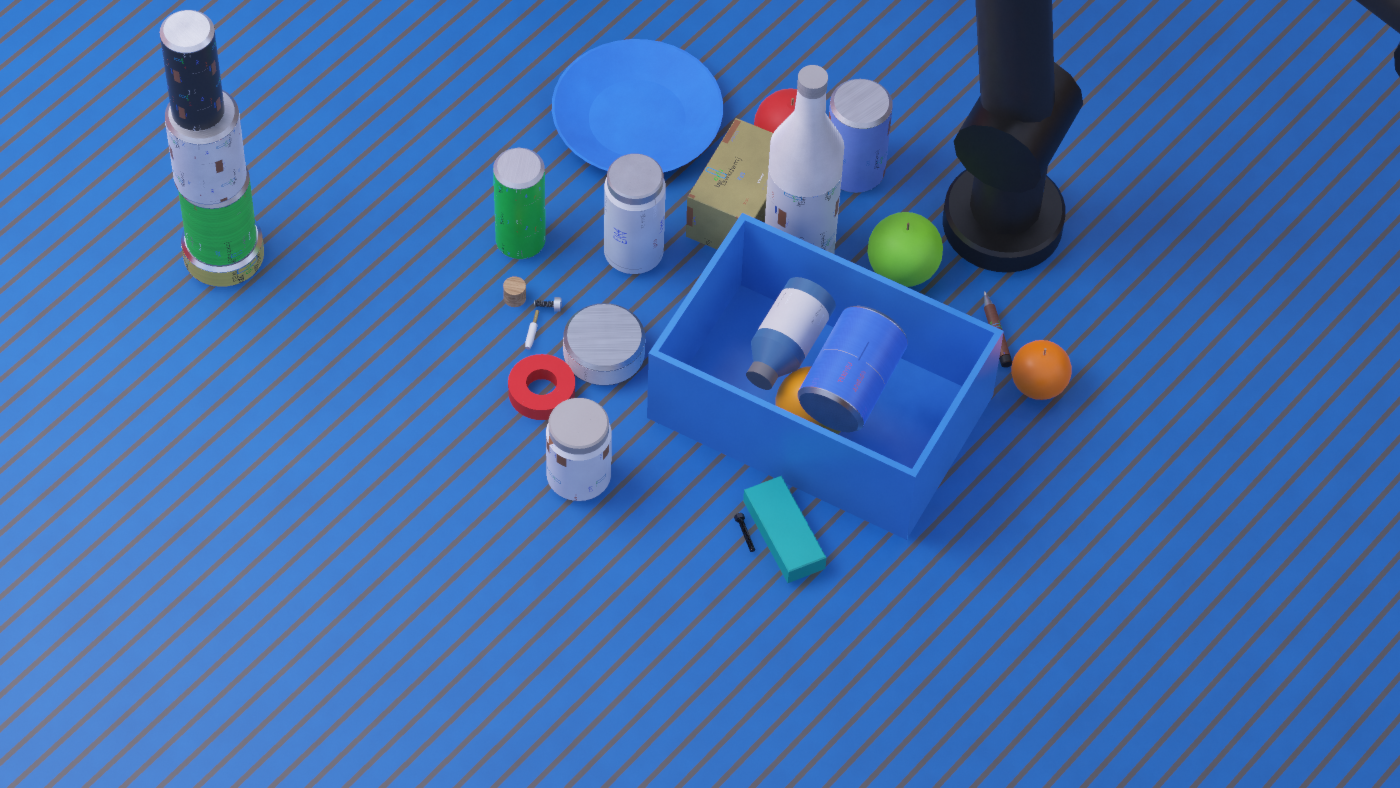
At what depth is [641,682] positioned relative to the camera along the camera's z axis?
3.76 metres

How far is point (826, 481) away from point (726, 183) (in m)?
0.36

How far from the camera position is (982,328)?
3.86 m

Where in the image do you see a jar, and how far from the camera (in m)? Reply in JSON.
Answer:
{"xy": [634, 214], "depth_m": 3.936}

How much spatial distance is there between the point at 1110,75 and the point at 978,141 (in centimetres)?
35.6

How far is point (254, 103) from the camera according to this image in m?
4.14

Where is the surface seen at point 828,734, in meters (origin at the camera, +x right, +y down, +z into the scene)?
(0.126, 0.334, 3.738)

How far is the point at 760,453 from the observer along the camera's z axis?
3875 mm

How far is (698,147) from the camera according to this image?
4101 mm

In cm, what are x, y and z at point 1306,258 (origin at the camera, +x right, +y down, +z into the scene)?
(64.7, -14.4, 406.7)

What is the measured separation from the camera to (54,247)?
403.3cm

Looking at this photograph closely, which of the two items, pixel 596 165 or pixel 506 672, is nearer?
pixel 506 672

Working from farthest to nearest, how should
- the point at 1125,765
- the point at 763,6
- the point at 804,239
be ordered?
1. the point at 763,6
2. the point at 804,239
3. the point at 1125,765

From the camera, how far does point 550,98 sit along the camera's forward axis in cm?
415.8

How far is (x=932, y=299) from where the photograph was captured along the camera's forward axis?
152.73 inches

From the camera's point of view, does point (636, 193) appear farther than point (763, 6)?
No

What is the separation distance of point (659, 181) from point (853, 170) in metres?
0.24

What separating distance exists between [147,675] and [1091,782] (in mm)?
931
